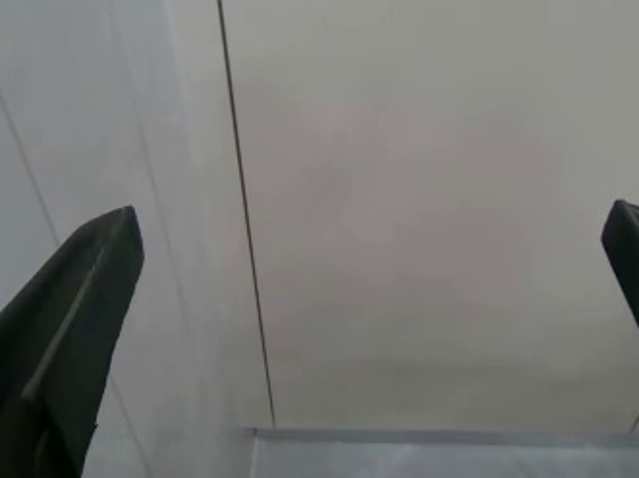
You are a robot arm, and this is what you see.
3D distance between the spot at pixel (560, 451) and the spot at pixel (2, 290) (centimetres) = 67.4
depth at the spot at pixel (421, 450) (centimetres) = 71.2
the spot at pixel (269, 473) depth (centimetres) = 69.4
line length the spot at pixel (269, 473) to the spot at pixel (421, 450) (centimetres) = 17.6
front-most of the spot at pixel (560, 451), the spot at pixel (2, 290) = spot at pixel (2, 290)
